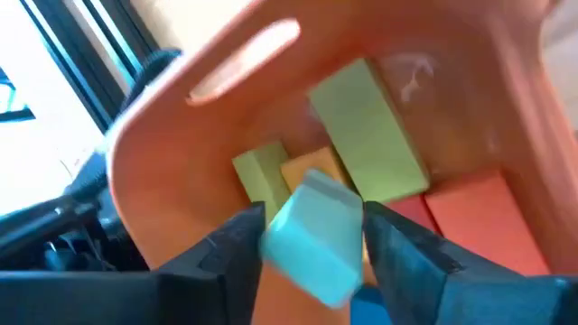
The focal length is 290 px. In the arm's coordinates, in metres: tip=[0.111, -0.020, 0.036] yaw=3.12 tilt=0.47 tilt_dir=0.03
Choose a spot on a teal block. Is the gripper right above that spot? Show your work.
Teal block: pixel (315, 236)
Where the gripper would land: (317, 215)
Offset right in the picture ≈ 0.010 m
Offset up in the picture ≈ 0.009 m, after correcting for the viewing angle (in raw pixels, the point is below the landing spot)
Picture right, in the arm's axes = (cos(yaw), sin(yaw)) = (cos(3.12), sin(3.12)) = (-1.000, 0.022)
Picture up, in the arm's axes = (-sin(yaw), cos(yaw)) = (-0.022, -1.000)
Move = offset right × picture right + offset up × picture up = 0.010 × (-1.000, 0.022) + 0.009 × (-0.022, -1.000) = (-0.010, -0.009) m
Target = tip + move = (0.111, -0.020) + (-0.010, -0.009) = (0.101, -0.029) m
Distance to move = √((-0.010)² + (-0.009)²) = 0.013 m
Lined up (within 0.02 m)? 0.013 < 0.02, so yes
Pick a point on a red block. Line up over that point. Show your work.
Red block: pixel (474, 221)
Where the gripper would land: (317, 215)
Offset right in the picture ≈ 0.055 m
Offset up in the picture ≈ -0.007 m
Picture right, in the arm's axes = (cos(yaw), sin(yaw)) = (cos(3.12), sin(3.12)) = (-1.000, 0.022)
Picture up, in the arm's axes = (-sin(yaw), cos(yaw)) = (-0.022, -1.000)
Move = offset right × picture right + offset up × picture up = 0.055 × (-1.000, 0.022) + (-0.007) × (-0.022, -1.000) = (-0.055, 0.008) m
Target = tip + move = (0.111, -0.020) + (-0.055, 0.008) = (0.056, -0.012) m
Distance to move = √((-0.055)² + 0.008²) = 0.056 m
Lined up already (within 0.02 m)? 0.056 ≥ 0.02, so no
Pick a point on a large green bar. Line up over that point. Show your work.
Large green bar: pixel (370, 143)
Where the gripper would land: (317, 215)
Offset right in the picture ≈ 0.011 m
Offset up in the picture ≈ 0.020 m
Picture right, in the arm's axes = (cos(yaw), sin(yaw)) = (cos(3.12), sin(3.12)) = (-1.000, 0.022)
Picture up, in the arm's axes = (-sin(yaw), cos(yaw)) = (-0.022, -1.000)
Move = offset right × picture right + offset up × picture up = 0.011 × (-1.000, 0.022) + 0.020 × (-0.022, -1.000) = (-0.011, -0.020) m
Target = tip + move = (0.111, -0.020) + (-0.011, -0.020) = (0.100, -0.040) m
Distance to move = √((-0.011)² + (-0.020)²) = 0.023 m
Lined up already (within 0.02 m)? 0.023 ≥ 0.02, so no
